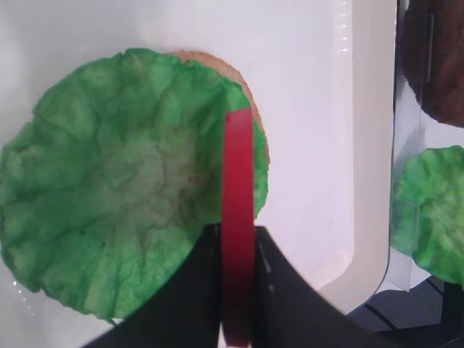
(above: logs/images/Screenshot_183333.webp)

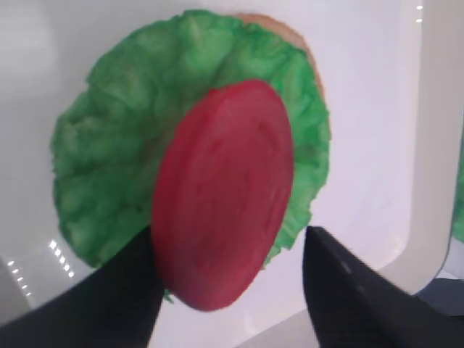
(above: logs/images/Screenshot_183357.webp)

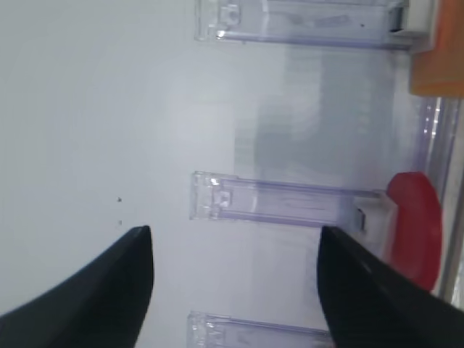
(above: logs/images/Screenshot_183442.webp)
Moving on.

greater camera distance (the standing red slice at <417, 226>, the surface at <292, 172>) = surface at <292, 172>
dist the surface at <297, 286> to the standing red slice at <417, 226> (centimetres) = 12.8
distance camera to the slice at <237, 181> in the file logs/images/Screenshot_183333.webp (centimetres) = 9.4
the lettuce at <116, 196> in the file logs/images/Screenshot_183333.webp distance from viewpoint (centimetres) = 14.9
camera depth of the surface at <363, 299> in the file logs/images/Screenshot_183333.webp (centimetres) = 26.1
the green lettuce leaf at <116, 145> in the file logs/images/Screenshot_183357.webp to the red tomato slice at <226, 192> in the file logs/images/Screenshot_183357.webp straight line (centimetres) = 4.3
